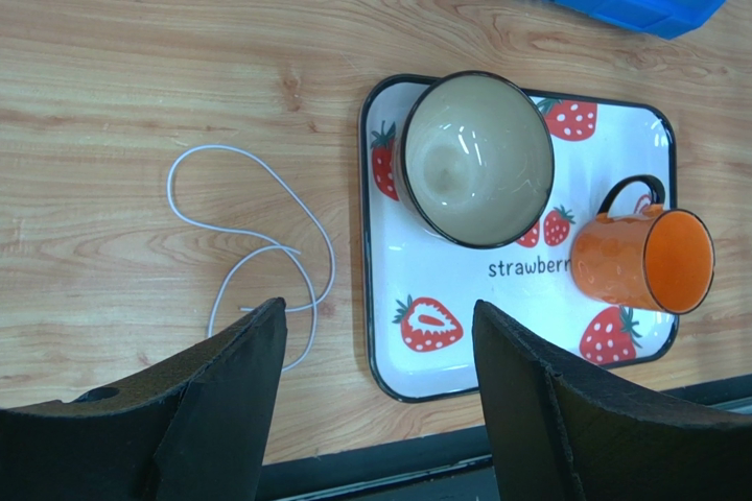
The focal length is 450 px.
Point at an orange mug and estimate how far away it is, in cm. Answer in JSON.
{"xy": [641, 256], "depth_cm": 36.1}
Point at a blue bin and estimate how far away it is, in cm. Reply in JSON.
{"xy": [654, 23], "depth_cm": 43.6}
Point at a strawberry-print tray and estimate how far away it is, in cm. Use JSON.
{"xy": [428, 276], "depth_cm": 38.5}
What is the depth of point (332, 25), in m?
0.356
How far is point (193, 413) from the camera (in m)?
0.075
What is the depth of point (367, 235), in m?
0.353
